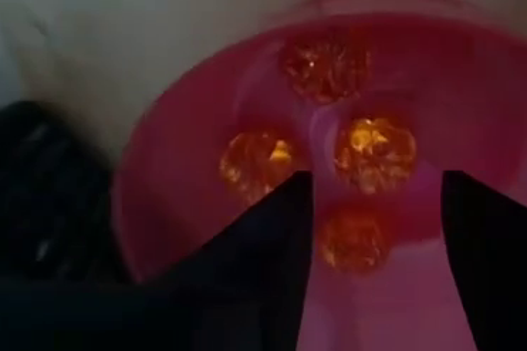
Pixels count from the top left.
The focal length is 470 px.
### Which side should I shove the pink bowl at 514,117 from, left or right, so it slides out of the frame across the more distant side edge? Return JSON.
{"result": "right"}

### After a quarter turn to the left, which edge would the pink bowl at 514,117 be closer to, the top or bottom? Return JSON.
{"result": "top"}

